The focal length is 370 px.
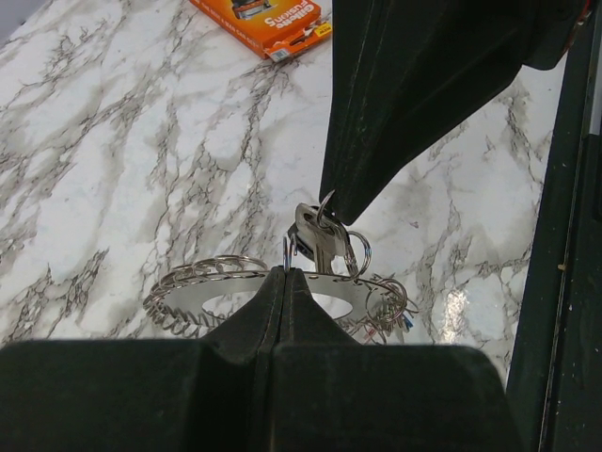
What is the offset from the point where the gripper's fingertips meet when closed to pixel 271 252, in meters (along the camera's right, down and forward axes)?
(-0.024, 0.003, 0.202)

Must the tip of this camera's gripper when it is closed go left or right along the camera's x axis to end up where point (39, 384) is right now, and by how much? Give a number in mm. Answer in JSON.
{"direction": "left", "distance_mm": 17}

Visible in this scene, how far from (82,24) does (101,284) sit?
40.1cm

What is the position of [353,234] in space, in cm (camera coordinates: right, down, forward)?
(4.6, 0.4, 34.3)

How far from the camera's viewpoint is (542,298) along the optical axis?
326 mm

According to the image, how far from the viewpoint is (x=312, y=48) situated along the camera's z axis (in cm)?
47.3

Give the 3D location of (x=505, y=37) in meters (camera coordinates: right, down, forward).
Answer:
(0.059, -0.056, 0.106)

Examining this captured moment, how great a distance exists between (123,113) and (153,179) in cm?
11.0

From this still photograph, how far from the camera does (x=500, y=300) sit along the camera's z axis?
32.4cm

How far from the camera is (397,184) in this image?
0.380m

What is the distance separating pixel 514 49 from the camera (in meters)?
0.116

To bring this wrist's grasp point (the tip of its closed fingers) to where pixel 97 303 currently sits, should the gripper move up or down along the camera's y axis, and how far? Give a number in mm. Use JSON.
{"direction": "down", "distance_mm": 48}

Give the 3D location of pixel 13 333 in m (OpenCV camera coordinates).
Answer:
(-0.259, 0.092, 0.326)

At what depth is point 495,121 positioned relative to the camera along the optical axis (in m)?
0.412

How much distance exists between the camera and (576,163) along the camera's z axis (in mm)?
386

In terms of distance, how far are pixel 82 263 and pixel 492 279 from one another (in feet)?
1.268

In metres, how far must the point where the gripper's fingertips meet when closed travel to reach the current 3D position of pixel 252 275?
0.017

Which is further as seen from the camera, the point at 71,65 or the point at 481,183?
the point at 71,65

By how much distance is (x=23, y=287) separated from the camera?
1.132 ft

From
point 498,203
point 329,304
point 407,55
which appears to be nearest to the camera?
point 407,55

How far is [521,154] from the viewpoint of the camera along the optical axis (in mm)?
391

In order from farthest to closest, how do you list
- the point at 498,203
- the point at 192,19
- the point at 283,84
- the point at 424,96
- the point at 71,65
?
the point at 192,19 → the point at 71,65 → the point at 283,84 → the point at 498,203 → the point at 424,96

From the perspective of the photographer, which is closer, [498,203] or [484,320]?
[484,320]

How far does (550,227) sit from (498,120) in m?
0.136

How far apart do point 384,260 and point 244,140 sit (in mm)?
202

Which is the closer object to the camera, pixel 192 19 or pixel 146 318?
pixel 146 318

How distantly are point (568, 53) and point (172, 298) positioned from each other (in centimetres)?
54.6
